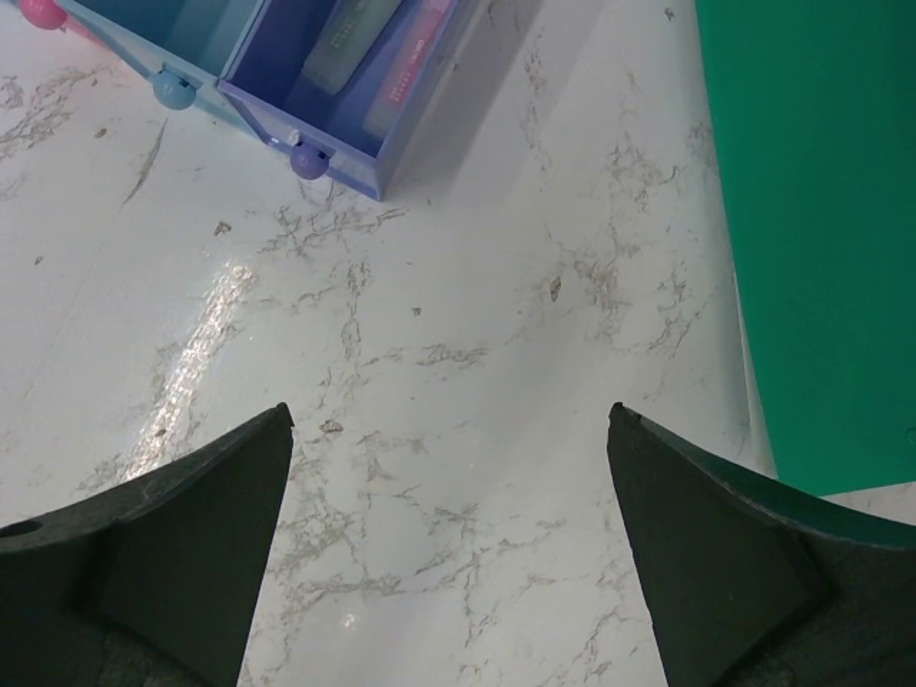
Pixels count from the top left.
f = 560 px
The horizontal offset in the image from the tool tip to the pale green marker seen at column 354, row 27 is 5.1 cm to the left.
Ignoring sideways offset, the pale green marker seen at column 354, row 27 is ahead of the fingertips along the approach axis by 24.2 cm.
